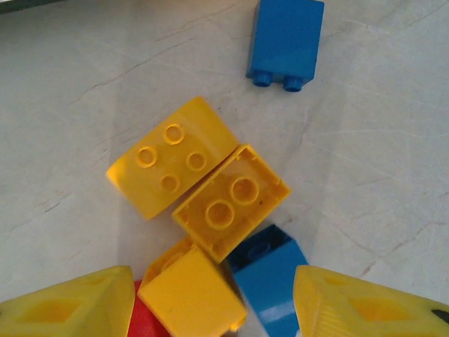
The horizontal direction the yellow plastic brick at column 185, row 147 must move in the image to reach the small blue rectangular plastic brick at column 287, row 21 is right.
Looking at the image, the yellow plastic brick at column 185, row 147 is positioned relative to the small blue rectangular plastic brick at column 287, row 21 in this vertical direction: down.
